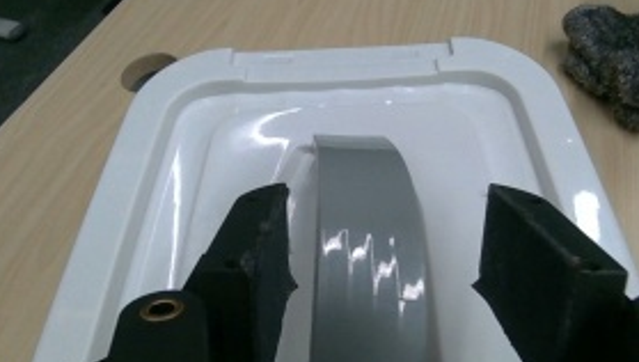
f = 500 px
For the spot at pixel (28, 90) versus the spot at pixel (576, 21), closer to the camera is the spot at pixel (576, 21).
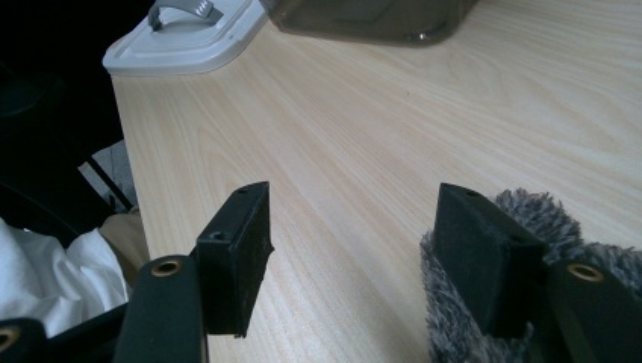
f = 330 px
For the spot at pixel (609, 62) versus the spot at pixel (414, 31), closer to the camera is the spot at pixel (609, 62).
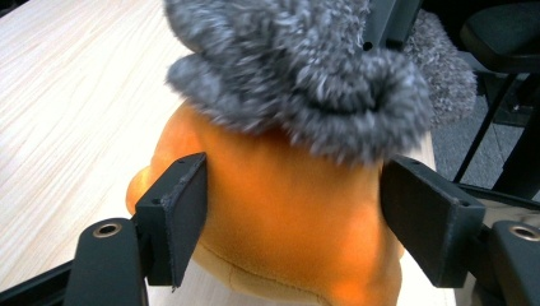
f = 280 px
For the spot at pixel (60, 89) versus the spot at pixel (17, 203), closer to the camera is the spot at pixel (17, 203).
